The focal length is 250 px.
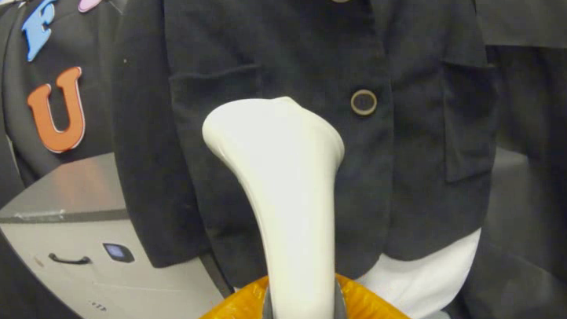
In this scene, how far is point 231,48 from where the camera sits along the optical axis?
0.612 ft

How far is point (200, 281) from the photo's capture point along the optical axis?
0.278 meters

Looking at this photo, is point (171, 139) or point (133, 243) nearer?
point (171, 139)

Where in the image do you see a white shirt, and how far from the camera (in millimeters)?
(426, 280), 256 millimeters

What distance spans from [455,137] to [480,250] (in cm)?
86.1

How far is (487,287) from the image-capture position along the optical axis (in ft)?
2.079

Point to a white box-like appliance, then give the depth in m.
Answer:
(103, 260), 0.258 m

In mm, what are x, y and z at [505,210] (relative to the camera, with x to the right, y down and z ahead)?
(766, 187, 605)

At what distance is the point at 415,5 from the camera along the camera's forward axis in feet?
0.627

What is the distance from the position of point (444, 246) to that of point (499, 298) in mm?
903

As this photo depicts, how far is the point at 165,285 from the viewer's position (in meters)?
0.280

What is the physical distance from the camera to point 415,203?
225mm

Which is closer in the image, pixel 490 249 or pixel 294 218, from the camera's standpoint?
pixel 294 218

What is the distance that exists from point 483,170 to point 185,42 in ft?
1.143

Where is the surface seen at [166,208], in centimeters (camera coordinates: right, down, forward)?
(-11.0, 5.0, 21.5)

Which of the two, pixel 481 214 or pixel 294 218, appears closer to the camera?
pixel 294 218

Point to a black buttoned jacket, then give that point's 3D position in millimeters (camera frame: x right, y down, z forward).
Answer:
(300,63), at (12, -90, 191)

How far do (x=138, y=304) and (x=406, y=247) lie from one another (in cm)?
42.3

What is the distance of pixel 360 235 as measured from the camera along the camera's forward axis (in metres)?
0.210

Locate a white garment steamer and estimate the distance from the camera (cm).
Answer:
(285, 206), 12.7 cm

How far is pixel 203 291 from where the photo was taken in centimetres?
28.7
